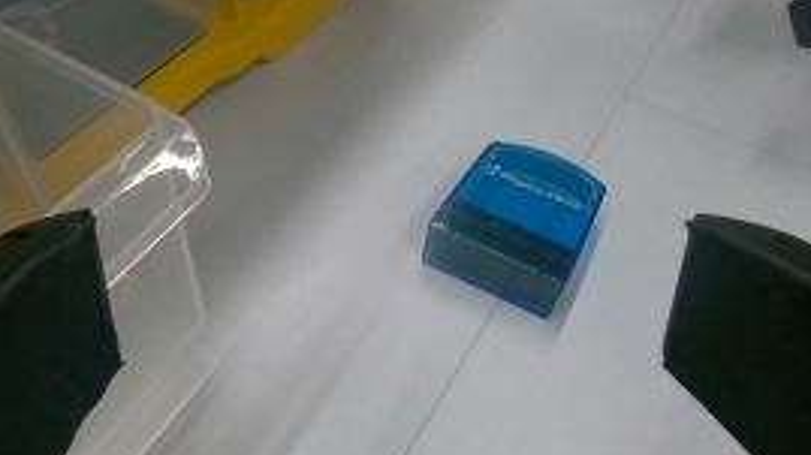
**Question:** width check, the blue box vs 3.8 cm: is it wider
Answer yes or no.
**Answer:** Yes.

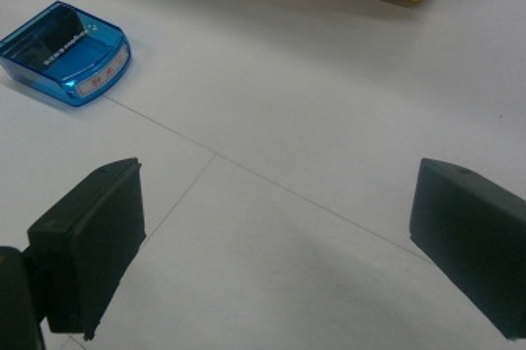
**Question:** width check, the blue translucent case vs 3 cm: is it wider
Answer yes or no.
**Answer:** Yes.

